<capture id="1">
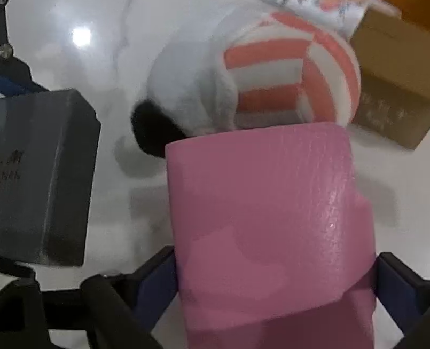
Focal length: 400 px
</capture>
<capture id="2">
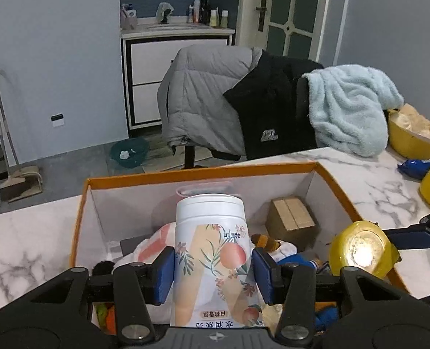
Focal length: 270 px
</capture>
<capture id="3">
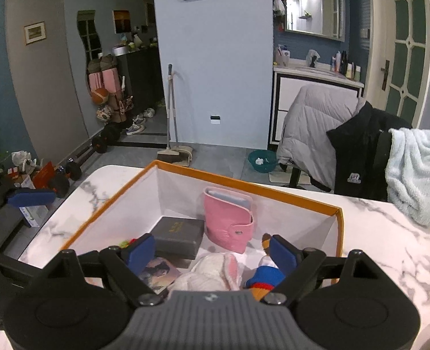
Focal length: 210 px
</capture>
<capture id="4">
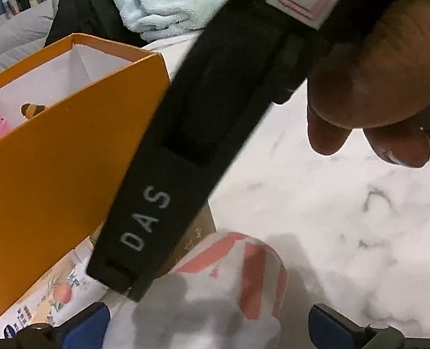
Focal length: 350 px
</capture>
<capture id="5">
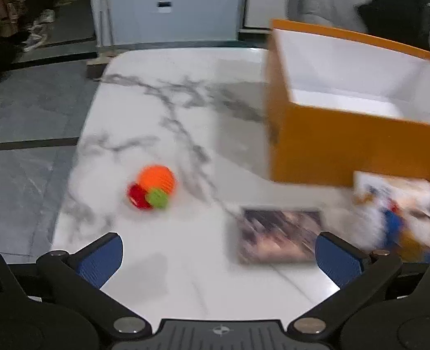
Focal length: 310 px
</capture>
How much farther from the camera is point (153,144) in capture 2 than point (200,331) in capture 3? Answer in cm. 166.6 cm
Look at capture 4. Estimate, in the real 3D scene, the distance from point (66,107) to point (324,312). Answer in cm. 16.6 cm
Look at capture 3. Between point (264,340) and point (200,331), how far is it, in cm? 1.7 cm
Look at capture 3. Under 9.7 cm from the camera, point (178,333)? yes
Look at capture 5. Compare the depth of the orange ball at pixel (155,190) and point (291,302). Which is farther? the orange ball at pixel (155,190)
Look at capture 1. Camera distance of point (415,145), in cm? 19.8 cm
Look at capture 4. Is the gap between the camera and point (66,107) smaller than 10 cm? no
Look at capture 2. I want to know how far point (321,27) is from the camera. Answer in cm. 127.7 cm
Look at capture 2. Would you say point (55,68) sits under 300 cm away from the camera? yes
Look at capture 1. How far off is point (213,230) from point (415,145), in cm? 14.0 cm
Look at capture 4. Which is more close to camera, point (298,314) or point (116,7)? point (298,314)
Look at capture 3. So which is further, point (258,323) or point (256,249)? point (256,249)
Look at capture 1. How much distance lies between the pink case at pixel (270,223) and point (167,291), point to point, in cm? 3.9 cm
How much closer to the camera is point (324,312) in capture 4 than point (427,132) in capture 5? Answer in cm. 15.6 cm
